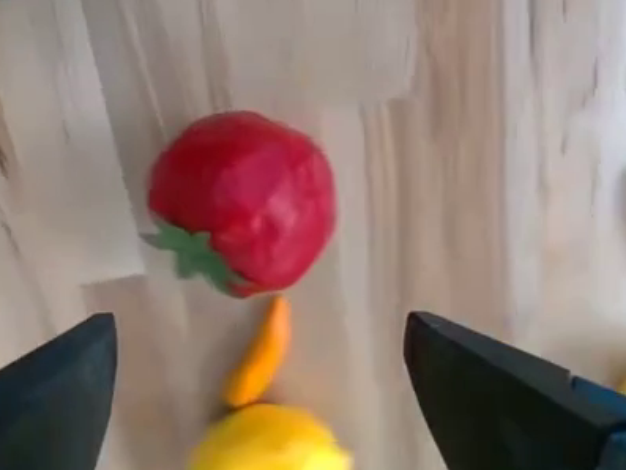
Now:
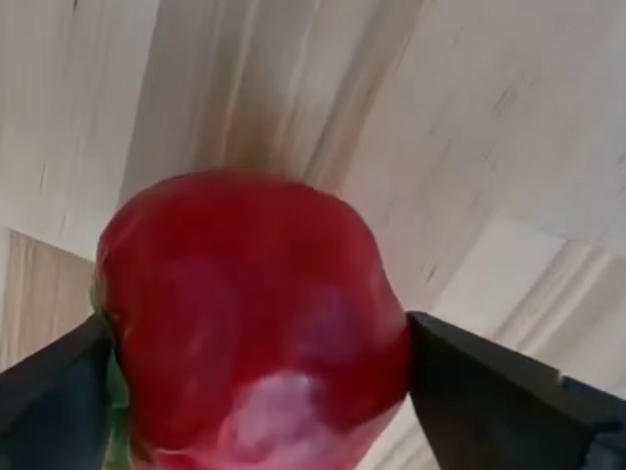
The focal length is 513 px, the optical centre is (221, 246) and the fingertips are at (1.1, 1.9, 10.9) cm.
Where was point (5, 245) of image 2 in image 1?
[81, 296]
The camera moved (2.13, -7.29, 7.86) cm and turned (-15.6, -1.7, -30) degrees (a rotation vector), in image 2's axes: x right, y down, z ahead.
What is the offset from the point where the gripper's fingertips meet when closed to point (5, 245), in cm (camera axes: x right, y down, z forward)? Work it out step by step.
Match in image 1: (81, 296)
Lens distortion: small
Corrected for the turn = (81, 296) rotated by (15.6, 1.7, 30) degrees = (123, 87)
Parallax in y = 87 − 245 = -158 px
Pixels from centre = 87 − 246 = -159 px
Depth = (focal length × move down − pixels from centre × move ahead) ÷ parallax = (513 × (-7.29) − (-159) × 7.86) ÷ (-158) = (-3739.77 − (-1249.74)) ÷ (-158) = -2490.03 ÷ (-158) = 15.8 cm
Right of the camera = (x − centre x) × depth ÷ focal length = (5 − 221) × 15.8 ÷ 513 = -6.7 cm
Down from the camera = (y − centre y) × depth ÷ focal length = (245 − 246) × 15.8 ÷ 513 = 0.0 cm
Offset = (right, down, depth) − fingertips = (-6.7, 0.0, 15.8) − (1.1, 1.9, 10.9) = (-7.8, -1.9, 4.9) cm
If I closed now, would that point be between the fingertips? no
